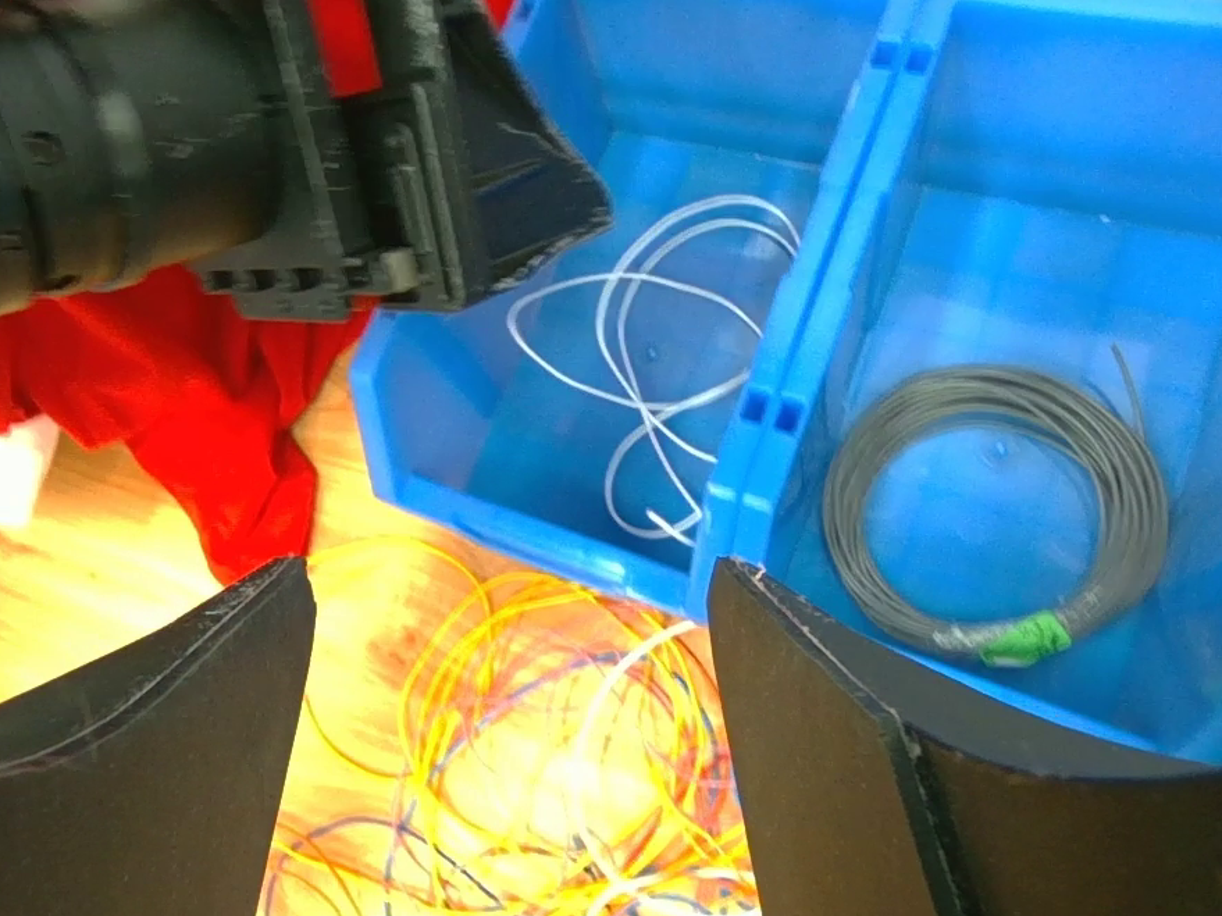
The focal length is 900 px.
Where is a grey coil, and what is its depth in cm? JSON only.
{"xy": [1012, 398], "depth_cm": 35.9}
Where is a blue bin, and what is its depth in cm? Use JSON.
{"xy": [1129, 193], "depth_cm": 35.6}
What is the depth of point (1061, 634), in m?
0.329
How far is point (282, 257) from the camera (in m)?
0.211
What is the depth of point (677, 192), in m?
0.438
